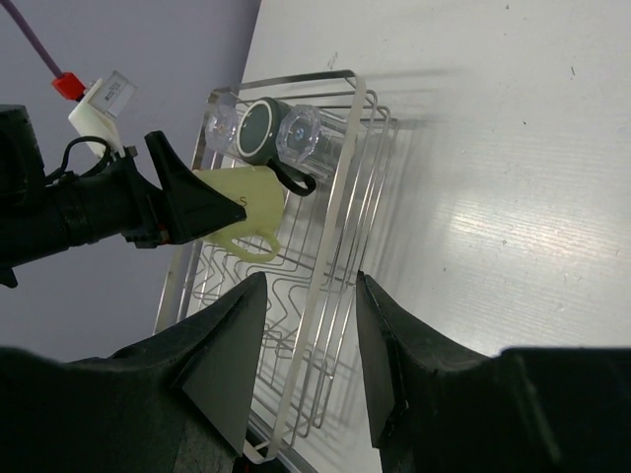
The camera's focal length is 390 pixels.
How much lateral travel brings the tool tip in line with the pale yellow-green cup at [252, 186]? Report lengths in mm. Reply in plain English. The left/right gap between the gripper fingers and the pale yellow-green cup at [252, 186] measures 75 mm to the left.
